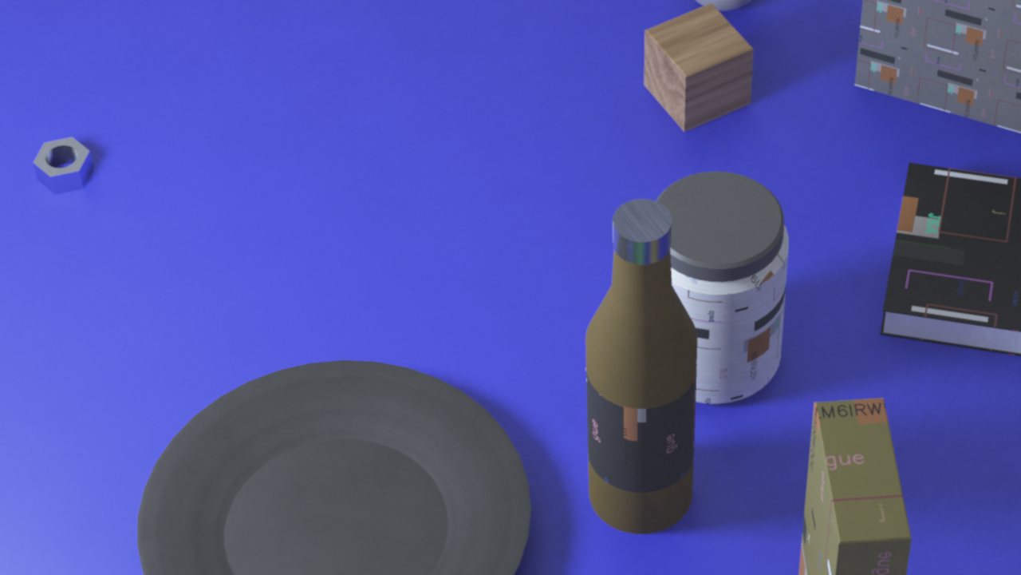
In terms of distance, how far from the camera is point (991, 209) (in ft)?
5.012

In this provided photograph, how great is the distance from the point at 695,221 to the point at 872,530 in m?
0.259

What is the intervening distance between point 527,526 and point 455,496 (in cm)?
5.4

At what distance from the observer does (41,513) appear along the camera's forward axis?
4.689 feet

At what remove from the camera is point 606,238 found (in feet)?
5.101

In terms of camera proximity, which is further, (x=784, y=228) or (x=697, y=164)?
(x=697, y=164)

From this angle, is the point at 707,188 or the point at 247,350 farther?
the point at 247,350

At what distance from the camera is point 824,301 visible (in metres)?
1.514

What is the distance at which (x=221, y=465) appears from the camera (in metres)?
1.435

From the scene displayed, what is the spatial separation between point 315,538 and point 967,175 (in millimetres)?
474

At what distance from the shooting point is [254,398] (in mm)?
1459

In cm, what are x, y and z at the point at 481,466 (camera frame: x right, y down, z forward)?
(-1.7, 10.3, 142.3)

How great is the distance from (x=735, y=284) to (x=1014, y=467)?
20.0 cm

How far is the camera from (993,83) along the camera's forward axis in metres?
1.581

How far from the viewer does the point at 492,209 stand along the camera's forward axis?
1.575m

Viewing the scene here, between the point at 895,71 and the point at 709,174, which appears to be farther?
the point at 895,71

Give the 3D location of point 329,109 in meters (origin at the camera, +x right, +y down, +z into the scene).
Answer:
(-0.120, -0.118, 1.640)
